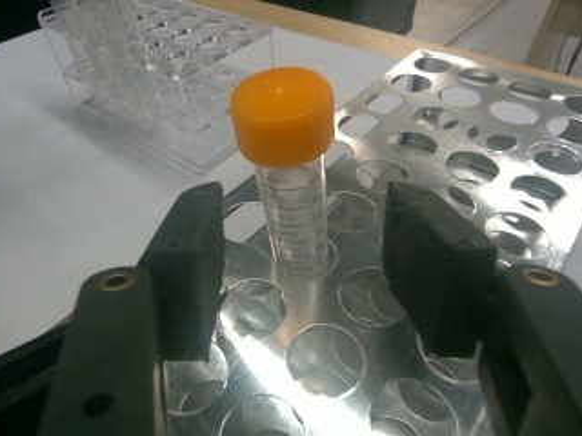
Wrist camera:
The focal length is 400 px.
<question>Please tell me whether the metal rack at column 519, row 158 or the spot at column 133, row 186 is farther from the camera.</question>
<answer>The spot at column 133, row 186</answer>
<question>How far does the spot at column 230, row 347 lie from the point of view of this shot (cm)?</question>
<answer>10.1 centimetres</answer>
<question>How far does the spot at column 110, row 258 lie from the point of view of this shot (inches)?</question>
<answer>8.4 inches</answer>
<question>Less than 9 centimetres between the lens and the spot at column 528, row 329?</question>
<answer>Yep</answer>
